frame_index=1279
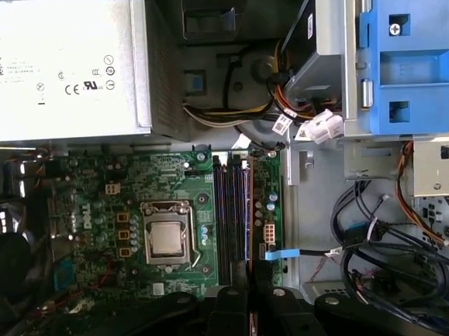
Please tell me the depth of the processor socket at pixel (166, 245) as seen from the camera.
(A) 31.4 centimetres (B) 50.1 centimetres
A
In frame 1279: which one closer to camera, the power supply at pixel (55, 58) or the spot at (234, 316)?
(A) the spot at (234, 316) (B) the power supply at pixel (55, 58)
A
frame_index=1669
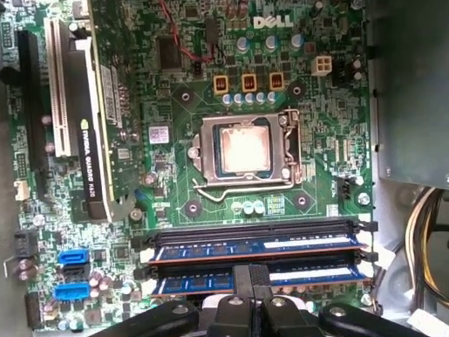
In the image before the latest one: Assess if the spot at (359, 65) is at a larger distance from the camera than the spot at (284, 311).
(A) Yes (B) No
A
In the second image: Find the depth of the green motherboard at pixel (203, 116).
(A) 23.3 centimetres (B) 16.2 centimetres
A
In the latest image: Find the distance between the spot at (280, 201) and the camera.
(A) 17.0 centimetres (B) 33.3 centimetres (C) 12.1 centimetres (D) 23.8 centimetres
D
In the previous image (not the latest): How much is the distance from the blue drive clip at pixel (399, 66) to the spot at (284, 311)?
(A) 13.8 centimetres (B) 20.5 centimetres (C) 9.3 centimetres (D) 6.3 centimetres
A
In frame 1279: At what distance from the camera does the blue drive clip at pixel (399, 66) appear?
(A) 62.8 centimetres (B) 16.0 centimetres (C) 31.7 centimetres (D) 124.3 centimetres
B
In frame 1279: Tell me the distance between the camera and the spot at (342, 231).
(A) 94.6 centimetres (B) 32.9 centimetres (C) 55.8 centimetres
B
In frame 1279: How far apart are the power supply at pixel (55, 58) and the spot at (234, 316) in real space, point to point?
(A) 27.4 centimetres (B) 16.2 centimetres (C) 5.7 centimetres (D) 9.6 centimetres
B
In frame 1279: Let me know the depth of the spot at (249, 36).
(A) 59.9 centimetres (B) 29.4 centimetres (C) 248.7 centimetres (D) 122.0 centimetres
B
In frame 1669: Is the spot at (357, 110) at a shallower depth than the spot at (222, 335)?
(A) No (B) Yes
A
